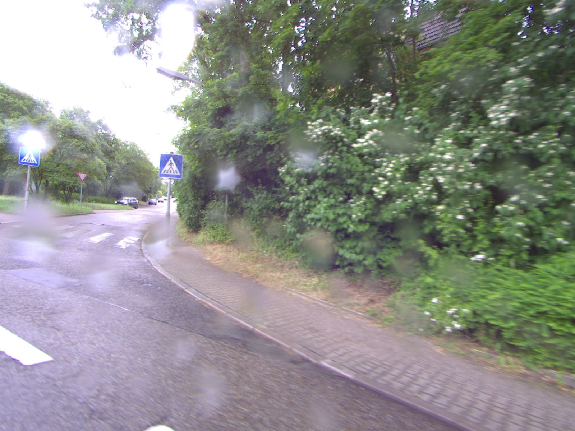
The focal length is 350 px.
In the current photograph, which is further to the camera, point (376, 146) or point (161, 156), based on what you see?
point (161, 156)

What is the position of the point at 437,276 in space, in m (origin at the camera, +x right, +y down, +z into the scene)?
(2.44, 0.95, 5.80)

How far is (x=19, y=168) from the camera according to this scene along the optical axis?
19222 mm

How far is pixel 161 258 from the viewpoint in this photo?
9.80m

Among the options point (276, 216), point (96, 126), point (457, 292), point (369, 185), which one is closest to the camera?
point (457, 292)

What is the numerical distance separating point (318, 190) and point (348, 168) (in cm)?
90

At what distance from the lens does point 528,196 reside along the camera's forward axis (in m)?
4.70

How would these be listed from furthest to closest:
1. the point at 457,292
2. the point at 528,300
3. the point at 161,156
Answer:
the point at 161,156 > the point at 457,292 > the point at 528,300

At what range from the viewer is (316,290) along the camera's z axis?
277 inches

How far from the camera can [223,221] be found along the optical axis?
12.6 meters

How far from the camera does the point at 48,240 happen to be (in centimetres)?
1104

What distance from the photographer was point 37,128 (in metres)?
19.5

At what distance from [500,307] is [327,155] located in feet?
12.0

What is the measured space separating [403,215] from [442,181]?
1121 millimetres

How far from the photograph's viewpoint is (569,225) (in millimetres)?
4729

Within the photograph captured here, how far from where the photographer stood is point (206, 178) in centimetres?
1378

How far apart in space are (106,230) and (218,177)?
20.2 feet

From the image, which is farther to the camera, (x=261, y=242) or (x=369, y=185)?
(x=261, y=242)

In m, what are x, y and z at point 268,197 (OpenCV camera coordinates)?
(-0.57, -0.51, 10.49)

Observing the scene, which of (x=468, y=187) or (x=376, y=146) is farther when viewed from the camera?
(x=376, y=146)

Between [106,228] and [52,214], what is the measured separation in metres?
4.33

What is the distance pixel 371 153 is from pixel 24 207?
62.0ft

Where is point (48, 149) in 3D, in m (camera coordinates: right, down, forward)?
(-13.54, -3.57, 19.83)
